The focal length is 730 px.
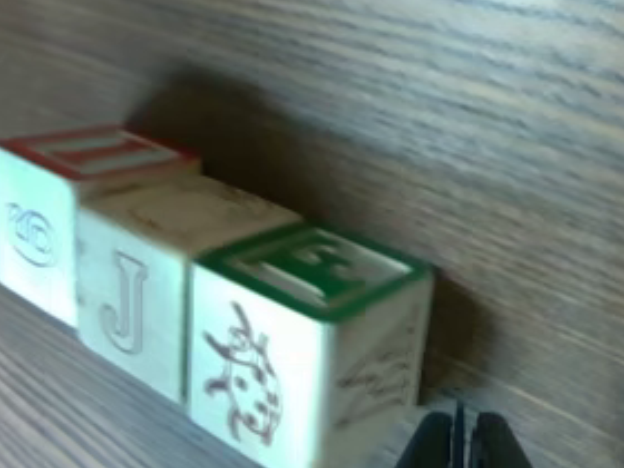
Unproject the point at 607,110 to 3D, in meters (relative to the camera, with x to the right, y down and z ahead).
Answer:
(0.043, -0.018, 0.100)

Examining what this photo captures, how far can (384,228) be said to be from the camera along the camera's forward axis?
13.4 centimetres

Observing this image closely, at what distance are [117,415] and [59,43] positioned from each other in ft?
0.32

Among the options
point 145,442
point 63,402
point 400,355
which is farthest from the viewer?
point 63,402

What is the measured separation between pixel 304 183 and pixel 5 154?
0.06m

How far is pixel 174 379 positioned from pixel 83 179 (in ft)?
0.13

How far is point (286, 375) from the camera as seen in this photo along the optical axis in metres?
0.11

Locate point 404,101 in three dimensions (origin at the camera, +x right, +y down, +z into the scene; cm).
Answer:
(1.6, -2.3, 12.4)

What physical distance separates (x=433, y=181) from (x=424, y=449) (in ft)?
0.18

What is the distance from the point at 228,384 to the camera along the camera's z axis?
4.89 inches

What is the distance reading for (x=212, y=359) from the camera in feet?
0.41

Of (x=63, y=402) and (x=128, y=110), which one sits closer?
(x=128, y=110)

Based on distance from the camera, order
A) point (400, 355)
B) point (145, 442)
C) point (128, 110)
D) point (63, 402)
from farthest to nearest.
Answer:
point (63, 402), point (145, 442), point (128, 110), point (400, 355)

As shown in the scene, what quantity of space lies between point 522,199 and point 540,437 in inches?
1.66

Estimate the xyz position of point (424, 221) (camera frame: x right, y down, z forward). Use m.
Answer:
(0.020, -0.002, 0.127)

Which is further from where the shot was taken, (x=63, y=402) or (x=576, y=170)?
(x=63, y=402)

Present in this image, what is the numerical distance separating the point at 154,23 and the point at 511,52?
0.284ft

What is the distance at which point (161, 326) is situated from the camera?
0.13 meters

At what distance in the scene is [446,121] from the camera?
0.12 meters

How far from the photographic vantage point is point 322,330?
0.11 metres

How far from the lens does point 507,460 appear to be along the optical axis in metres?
0.08

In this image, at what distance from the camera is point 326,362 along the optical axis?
110 millimetres
